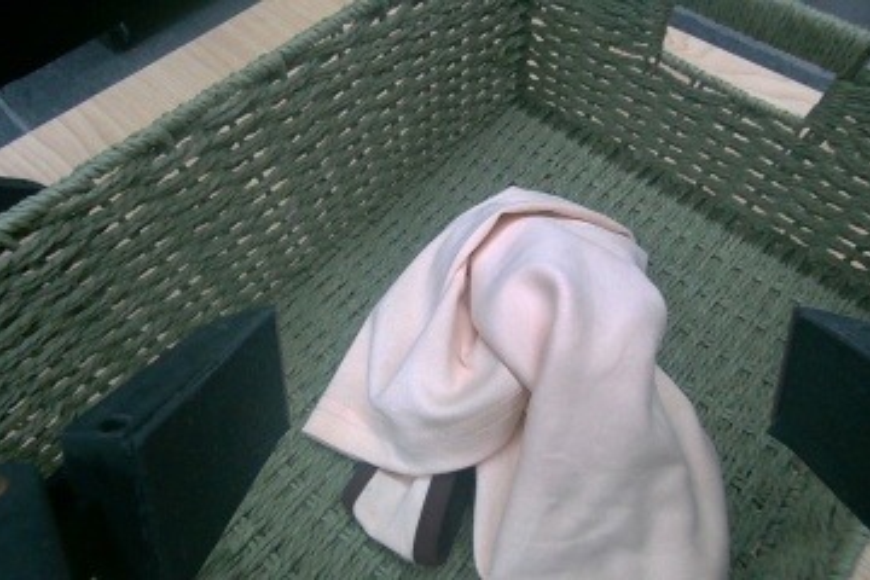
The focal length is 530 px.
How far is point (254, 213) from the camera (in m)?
0.233
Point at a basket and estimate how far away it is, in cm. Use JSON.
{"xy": [274, 199], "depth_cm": 23.8}
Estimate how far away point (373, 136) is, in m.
0.267
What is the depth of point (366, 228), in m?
0.302
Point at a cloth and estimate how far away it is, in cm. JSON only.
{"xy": [499, 378], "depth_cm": 19.2}
